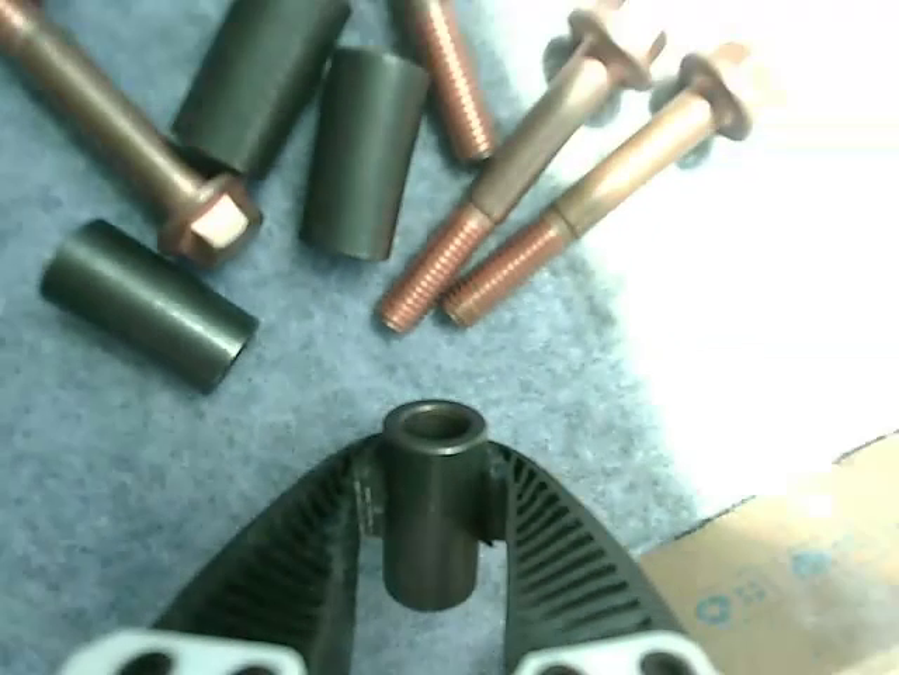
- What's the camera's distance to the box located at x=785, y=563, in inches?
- Seen from the camera, the box located at x=785, y=563 lies at a depth of 5 in.
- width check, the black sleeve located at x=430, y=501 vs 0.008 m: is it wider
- Yep.
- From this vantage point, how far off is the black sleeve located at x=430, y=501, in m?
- From the viewpoint of this photo, the black sleeve located at x=430, y=501 is 0.11 m away.
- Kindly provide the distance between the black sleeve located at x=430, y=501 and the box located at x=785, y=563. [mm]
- A straight line from the black sleeve located at x=430, y=501 to the box located at x=785, y=563 would be 80 mm long.
